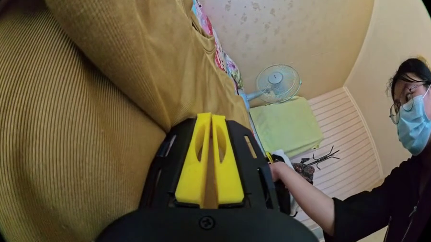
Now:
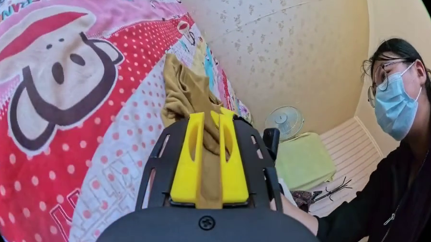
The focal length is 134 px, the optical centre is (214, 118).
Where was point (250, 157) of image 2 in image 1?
on the gripper
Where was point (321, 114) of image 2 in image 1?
[312, 79]
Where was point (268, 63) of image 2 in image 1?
[263, 12]
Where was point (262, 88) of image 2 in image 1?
[253, 41]
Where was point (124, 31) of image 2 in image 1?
out of view
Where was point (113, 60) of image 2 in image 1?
out of view
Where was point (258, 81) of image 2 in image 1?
[250, 32]
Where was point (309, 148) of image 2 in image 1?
[297, 113]
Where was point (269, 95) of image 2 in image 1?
[260, 51]
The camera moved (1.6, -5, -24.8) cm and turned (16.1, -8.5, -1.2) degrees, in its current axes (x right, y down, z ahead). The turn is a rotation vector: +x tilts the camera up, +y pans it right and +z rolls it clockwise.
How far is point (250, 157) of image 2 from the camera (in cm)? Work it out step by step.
Same point in image 1: it moves with the camera, so can't triangulate
Estimated depth ≈ 8.2 cm
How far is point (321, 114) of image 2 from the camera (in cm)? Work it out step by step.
Same point in image 1: (312, 79)
Lens distortion: too large to triangulate
Estimated depth ≈ 184.2 cm
